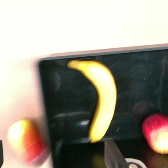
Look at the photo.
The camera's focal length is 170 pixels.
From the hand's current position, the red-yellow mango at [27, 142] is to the left.
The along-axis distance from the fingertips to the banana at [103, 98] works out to 7.6 inches.
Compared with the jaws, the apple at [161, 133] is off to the right.
